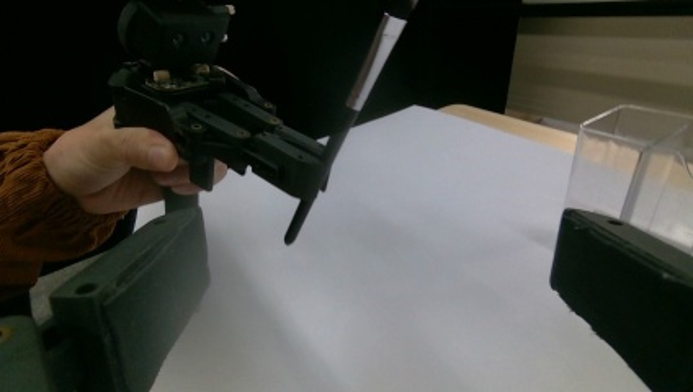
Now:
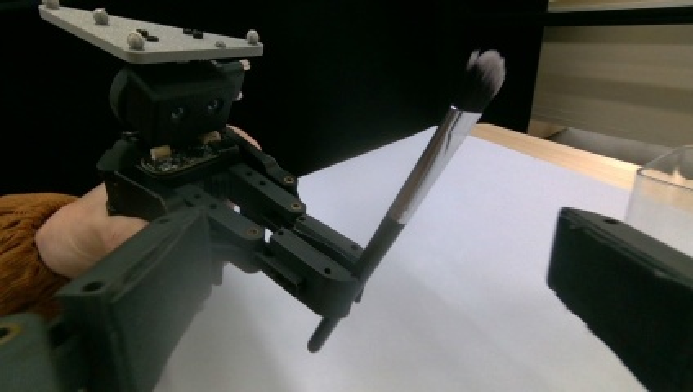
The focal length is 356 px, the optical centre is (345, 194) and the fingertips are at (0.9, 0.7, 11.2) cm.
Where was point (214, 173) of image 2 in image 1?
[206, 99]
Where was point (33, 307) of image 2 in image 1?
[39, 225]
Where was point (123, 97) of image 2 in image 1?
[131, 25]
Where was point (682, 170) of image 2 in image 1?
[621, 130]
